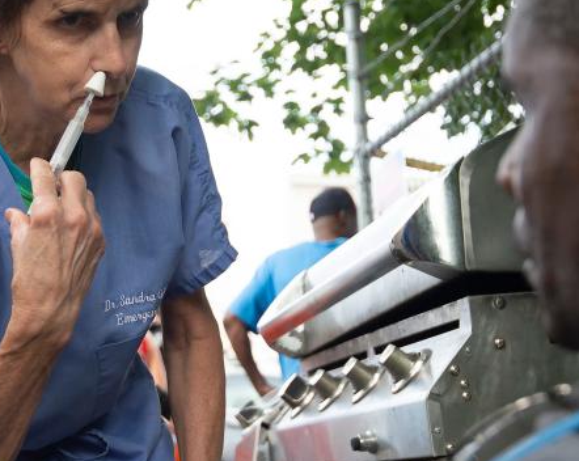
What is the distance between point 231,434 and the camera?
9.99 meters

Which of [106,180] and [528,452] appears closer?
[528,452]

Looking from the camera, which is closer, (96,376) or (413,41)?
(96,376)

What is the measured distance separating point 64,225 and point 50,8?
1.29ft

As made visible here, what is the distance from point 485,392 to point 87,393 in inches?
26.8

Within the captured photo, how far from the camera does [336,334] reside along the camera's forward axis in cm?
297

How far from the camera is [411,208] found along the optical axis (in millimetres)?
2261

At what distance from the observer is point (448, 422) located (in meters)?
2.14

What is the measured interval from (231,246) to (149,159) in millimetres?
248

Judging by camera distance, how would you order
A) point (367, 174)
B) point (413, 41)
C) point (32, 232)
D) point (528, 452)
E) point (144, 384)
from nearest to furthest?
1. point (528, 452)
2. point (32, 232)
3. point (144, 384)
4. point (367, 174)
5. point (413, 41)

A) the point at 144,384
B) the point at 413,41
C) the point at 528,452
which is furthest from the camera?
the point at 413,41

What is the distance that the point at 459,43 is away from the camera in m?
8.52

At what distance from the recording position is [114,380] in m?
2.49

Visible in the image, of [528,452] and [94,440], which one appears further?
[94,440]

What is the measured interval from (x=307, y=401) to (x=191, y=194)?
0.62 metres

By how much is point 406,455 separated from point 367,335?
0.57 meters

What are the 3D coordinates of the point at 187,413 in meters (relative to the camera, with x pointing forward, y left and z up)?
(2.74, 0.19, -0.34)

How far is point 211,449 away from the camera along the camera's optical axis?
271 cm

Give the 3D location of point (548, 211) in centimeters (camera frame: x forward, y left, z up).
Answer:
(95, -17, 1)

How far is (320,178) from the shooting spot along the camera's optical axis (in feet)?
81.2

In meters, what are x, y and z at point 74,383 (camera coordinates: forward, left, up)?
(2.41, 0.35, -0.25)

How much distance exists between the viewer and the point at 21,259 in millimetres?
2221

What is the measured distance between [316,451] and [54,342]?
75 cm
